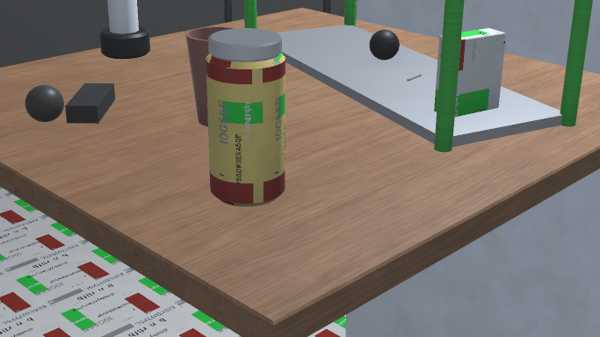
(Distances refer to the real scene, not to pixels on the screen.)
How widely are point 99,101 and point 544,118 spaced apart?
0.516 meters

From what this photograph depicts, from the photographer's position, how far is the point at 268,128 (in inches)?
29.01

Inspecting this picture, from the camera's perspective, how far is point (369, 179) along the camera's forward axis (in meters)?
0.825

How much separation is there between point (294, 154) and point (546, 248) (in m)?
0.800

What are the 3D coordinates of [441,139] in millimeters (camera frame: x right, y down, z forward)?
(151, -31, 889)

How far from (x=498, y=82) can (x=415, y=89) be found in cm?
11.9

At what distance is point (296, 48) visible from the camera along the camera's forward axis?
4.057ft

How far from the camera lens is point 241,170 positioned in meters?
0.746

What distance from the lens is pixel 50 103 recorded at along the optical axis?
3.106 ft

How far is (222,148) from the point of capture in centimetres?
74.4

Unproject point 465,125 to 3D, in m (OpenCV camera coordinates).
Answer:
(0.185, -0.048, 0.934)

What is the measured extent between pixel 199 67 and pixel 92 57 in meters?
0.359

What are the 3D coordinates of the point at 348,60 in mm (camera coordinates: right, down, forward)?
(69, -154, 1182)

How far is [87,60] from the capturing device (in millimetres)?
1209

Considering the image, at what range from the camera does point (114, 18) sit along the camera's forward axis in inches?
47.68

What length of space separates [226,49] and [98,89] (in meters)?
0.353

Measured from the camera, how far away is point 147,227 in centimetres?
72.6
